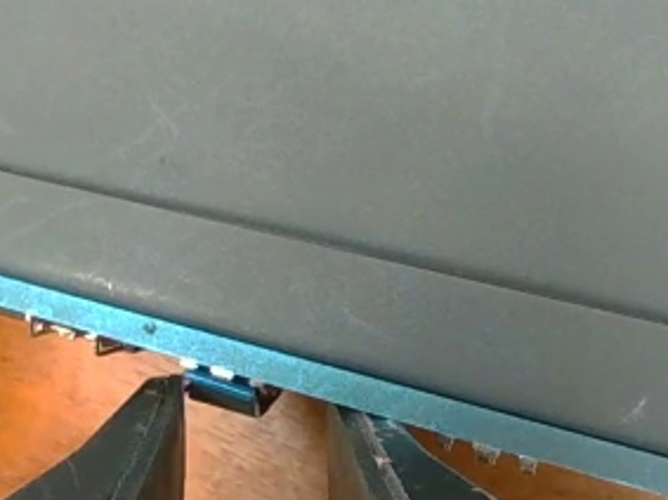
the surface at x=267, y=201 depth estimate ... 127 mm
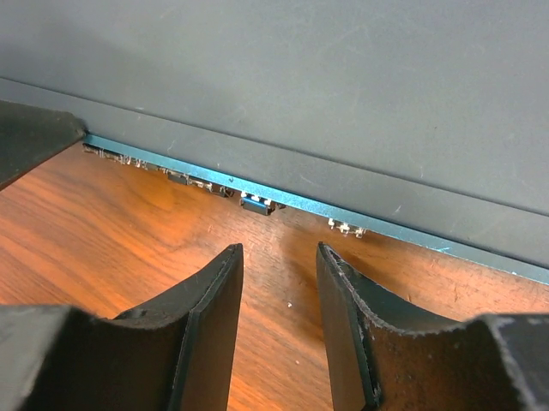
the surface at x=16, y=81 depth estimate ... 177 mm
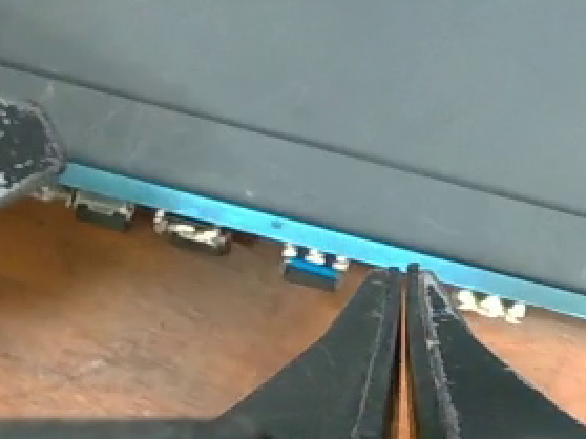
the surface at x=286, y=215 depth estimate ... 174 mm
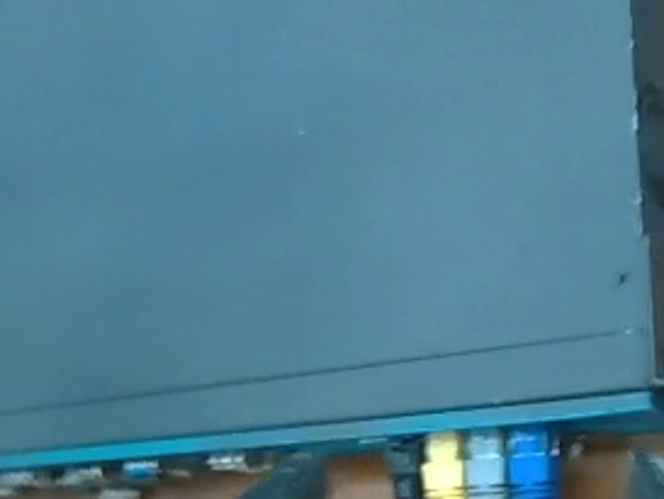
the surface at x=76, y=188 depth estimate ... 392 mm
